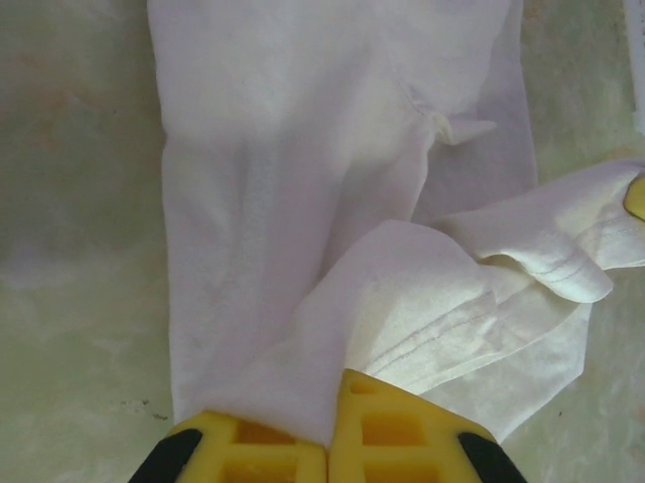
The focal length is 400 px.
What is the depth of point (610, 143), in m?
0.334
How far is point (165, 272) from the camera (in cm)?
14.6
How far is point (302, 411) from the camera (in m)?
0.070
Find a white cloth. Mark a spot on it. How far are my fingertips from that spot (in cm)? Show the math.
Where the fingertips would meet: at (327, 364), depth ≈ 9.5 cm
White cloth: at (305, 108), depth ≈ 16.7 cm
Forward = object depth - fingertip depth = 16.7 - 9.5 = 7.2 cm
Right of the fingertips ≈ -0.8 cm
Down from the fingertips ≈ -8.6 cm
Total distance = √(forward² + right² + down²) = √(7.2² + (-0.8)² + (-8.6)²) = 11.2 cm
